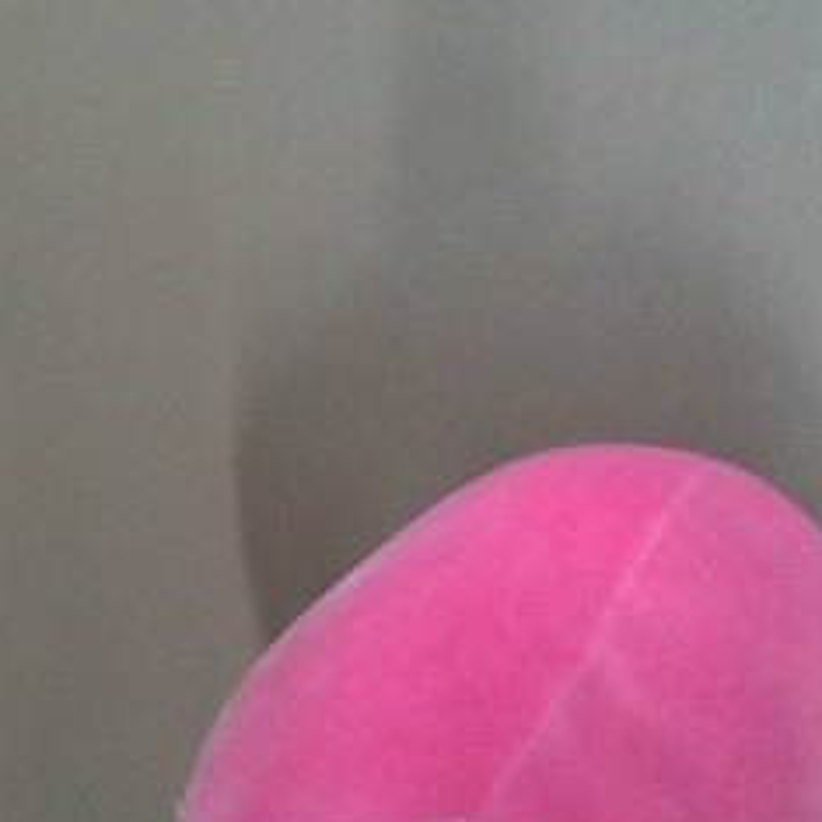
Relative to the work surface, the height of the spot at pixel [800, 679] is 8.8 cm.
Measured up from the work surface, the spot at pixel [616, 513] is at 7.9 cm.
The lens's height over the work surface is 33.4 cm.
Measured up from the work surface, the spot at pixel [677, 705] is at 10.8 cm.
